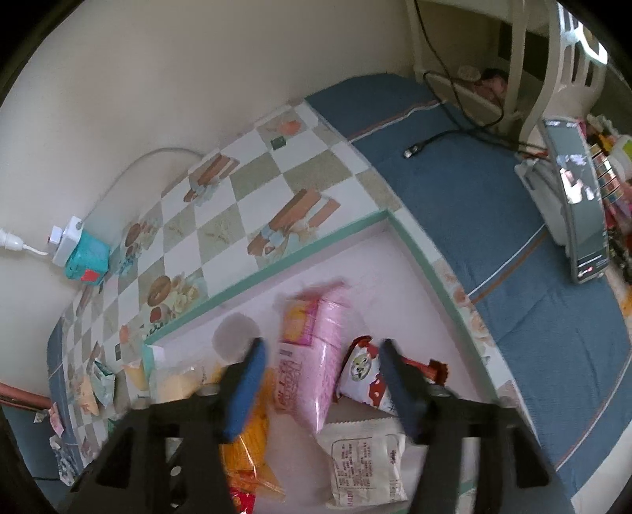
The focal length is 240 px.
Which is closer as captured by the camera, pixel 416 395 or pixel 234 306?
pixel 416 395

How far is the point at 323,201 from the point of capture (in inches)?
9.83

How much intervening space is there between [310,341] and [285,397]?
44mm

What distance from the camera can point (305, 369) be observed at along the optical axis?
151mm

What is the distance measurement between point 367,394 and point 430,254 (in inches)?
5.02

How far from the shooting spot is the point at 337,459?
0.124 meters

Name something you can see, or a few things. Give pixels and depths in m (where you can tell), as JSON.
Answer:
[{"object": "white packet", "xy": [365, 467], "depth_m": 0.116}, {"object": "blue cloth", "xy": [474, 205], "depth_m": 0.203}, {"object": "black cable", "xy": [443, 134]}, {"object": "phone", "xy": [583, 205]}, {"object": "red-and-white packet", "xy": [367, 376], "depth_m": 0.146}]

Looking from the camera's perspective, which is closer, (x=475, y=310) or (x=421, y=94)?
(x=475, y=310)

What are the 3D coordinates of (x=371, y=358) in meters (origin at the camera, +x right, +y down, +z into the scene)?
(0.037, 0.067, 0.150)

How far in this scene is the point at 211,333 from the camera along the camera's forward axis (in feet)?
0.727

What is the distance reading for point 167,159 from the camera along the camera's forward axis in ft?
1.119

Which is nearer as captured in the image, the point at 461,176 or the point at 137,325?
the point at 461,176

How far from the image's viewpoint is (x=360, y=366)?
5.90 inches

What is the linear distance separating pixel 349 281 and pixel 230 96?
0.347 metres

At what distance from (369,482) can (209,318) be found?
0.207m

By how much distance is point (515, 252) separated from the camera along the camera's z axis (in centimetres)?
17.2

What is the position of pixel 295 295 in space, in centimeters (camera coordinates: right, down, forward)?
(-1.8, 3.4, 21.4)

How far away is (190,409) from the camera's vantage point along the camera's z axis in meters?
0.060
